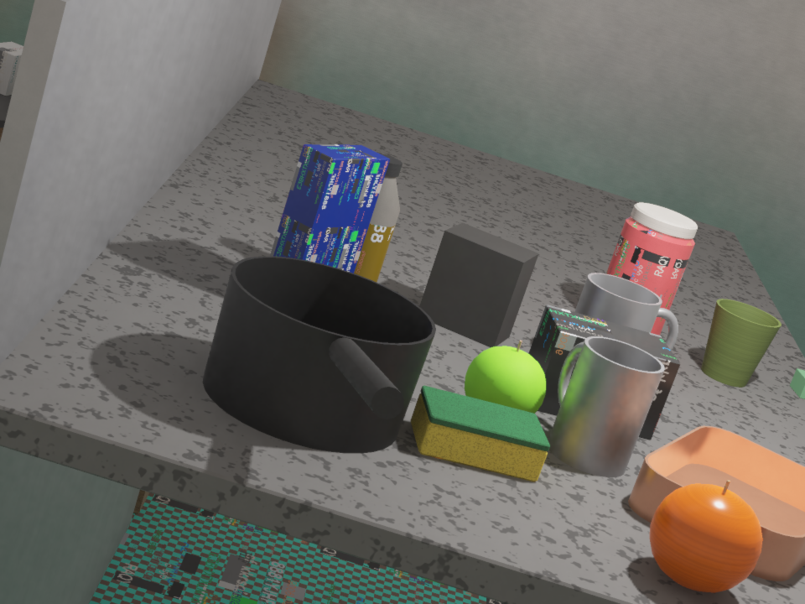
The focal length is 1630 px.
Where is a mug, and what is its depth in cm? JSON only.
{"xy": [603, 404], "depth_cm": 136.4}
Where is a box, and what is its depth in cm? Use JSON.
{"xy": [330, 205], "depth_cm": 148.5}
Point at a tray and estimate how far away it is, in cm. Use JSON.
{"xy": [749, 479], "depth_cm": 147.0}
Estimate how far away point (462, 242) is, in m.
1.611
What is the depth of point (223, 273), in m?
1.579
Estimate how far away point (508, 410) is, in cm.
136.1
